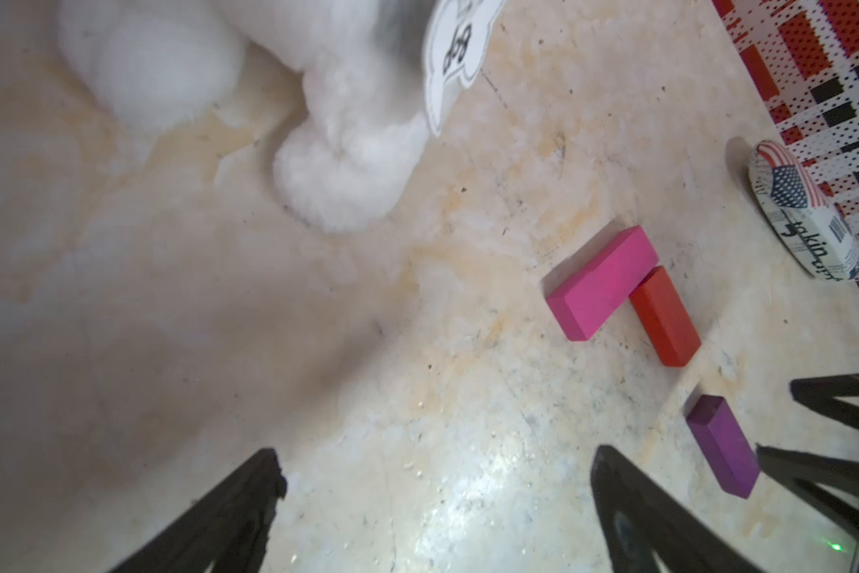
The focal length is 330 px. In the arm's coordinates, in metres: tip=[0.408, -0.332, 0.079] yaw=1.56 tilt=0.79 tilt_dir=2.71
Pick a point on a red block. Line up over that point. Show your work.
Red block: at (665, 320)
Where the gripper would land: (381, 426)
Error right in the picture ≈ 0.188 m
Error up in the picture ≈ 0.051 m
Picture right, in the arm's axes = (cos(yaw), sin(yaw)) = (cos(1.56), sin(1.56)) = (0.011, 1.000)
Picture up, in the arm's axes = (-sin(yaw), cos(yaw)) = (-1.000, 0.011)
Move = error right * picture right + error up * picture up = 0.188 * (0.011, 1.000) + 0.051 * (-1.000, 0.011) = (-0.049, 0.189) m
Goal = tip + move = (0.408, -0.332) + (-0.049, 0.189) = (0.359, -0.143) m
Distance to move = sqrt((-0.049)^2 + 0.189^2) = 0.195 m
Already lined up (within 0.02 m)? 0.195 >= 0.02, so no
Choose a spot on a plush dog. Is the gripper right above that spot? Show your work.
Plush dog: at (153, 50)
Where the gripper would land: (381, 426)
Error right in the picture ≈ -0.094 m
Error up in the picture ≈ 0.127 m
Picture right, in the arm's axes = (cos(yaw), sin(yaw)) = (cos(1.56), sin(1.56)) = (0.011, 1.000)
Picture up, in the arm's axes = (-sin(yaw), cos(yaw)) = (-1.000, 0.011)
Move = error right * picture right + error up * picture up = -0.094 * (0.011, 1.000) + 0.127 * (-1.000, 0.011) = (-0.128, -0.093) m
Goal = tip + move = (0.408, -0.332) + (-0.128, -0.093) = (0.280, -0.425) m
Distance to move = sqrt((-0.128)^2 + (-0.093)^2) = 0.158 m
Lined up (within 0.02 m)? 0.158 >= 0.02, so no
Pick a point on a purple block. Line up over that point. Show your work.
Purple block: at (713, 424)
Where the gripper would land: (381, 426)
Error right in the picture ≈ 0.229 m
Error up in the picture ≈ -0.014 m
Picture right, in the arm's axes = (cos(yaw), sin(yaw)) = (cos(1.56), sin(1.56)) = (0.011, 1.000)
Picture up, in the arm's axes = (-sin(yaw), cos(yaw)) = (-1.000, 0.011)
Move = error right * picture right + error up * picture up = 0.229 * (0.011, 1.000) + (-0.014) * (-1.000, 0.011) = (0.017, 0.229) m
Goal = tip + move = (0.408, -0.332) + (0.017, 0.229) = (0.425, -0.103) m
Distance to move = sqrt(0.017^2 + 0.229^2) = 0.230 m
Already lined up (within 0.02 m)? 0.230 >= 0.02, so no
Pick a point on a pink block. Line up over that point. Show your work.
Pink block: at (600, 286)
Where the gripper would land: (381, 426)
Error right in the picture ≈ 0.129 m
Error up in the picture ≈ 0.068 m
Picture right, in the arm's axes = (cos(yaw), sin(yaw)) = (cos(1.56), sin(1.56)) = (0.011, 1.000)
Picture up, in the arm's axes = (-sin(yaw), cos(yaw)) = (-1.000, 0.011)
Move = error right * picture right + error up * picture up = 0.129 * (0.011, 1.000) + 0.068 * (-1.000, 0.011) = (-0.067, 0.130) m
Goal = tip + move = (0.408, -0.332) + (-0.067, 0.130) = (0.341, -0.202) m
Distance to move = sqrt((-0.067)^2 + 0.130^2) = 0.146 m
Already lined up (within 0.02 m)? 0.146 >= 0.02, so no
